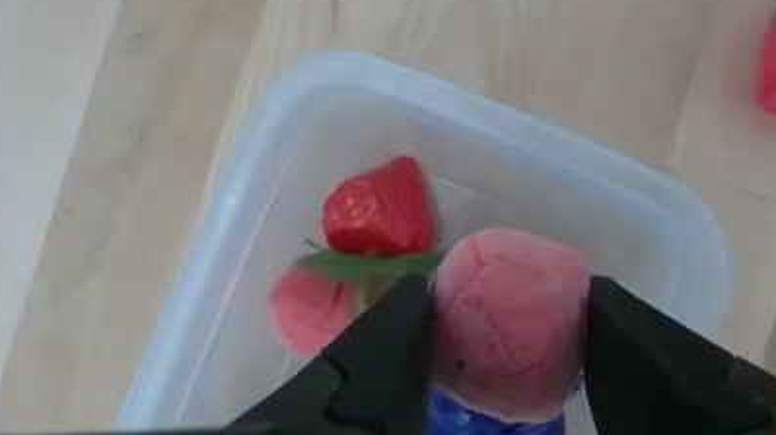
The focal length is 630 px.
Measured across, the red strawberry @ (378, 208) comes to 1.2 inches.
